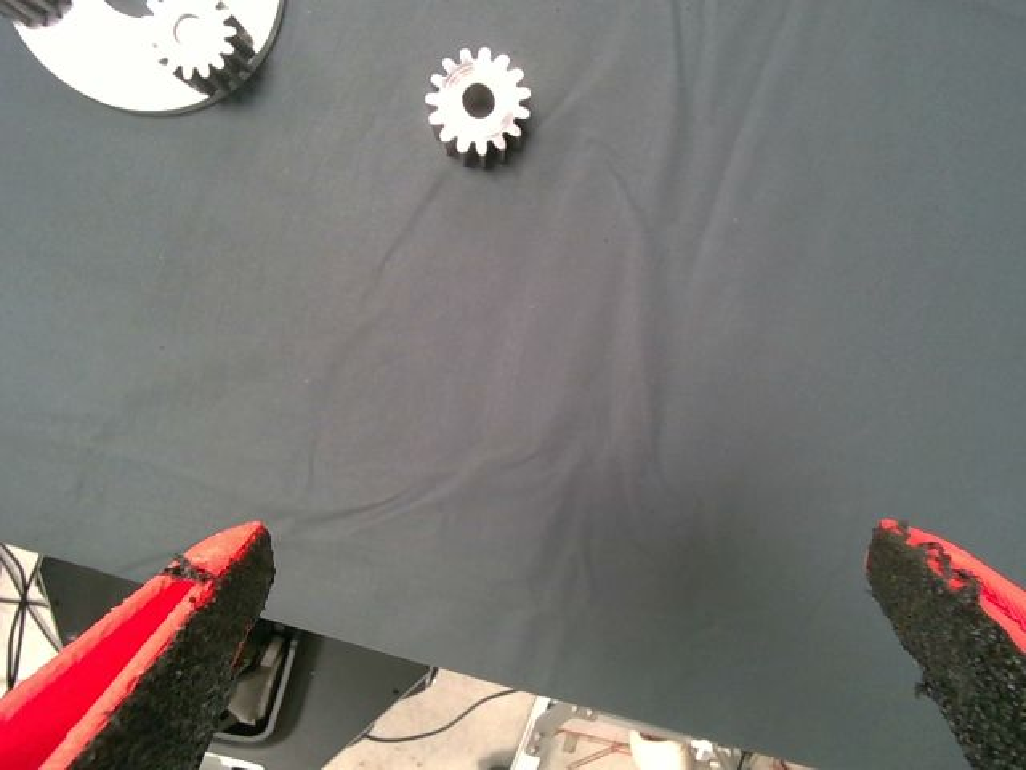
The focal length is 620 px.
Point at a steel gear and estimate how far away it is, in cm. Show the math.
Location: (478, 100)
Endpoints: (457, 155), (496, 56)
Size in pixels = √((496 - 457)² + (155 - 56)²) = 106 px
True size ≈ 5.0 cm
Depth = focal length × true size / size in pixels = 620 × 5.0 / 106 = 29.2 cm
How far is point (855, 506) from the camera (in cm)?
37.2
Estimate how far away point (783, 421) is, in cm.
36.3
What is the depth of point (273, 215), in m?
0.334
